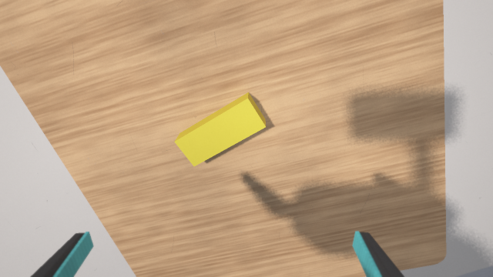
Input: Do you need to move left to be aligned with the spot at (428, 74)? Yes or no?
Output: no
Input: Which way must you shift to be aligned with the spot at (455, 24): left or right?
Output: right
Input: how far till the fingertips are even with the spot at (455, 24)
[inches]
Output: 4.8 in
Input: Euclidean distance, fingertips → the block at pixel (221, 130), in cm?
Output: 11.0 cm
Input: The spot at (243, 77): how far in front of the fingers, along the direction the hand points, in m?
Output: 0.126 m
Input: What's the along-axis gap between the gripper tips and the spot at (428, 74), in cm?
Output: 12.3 cm
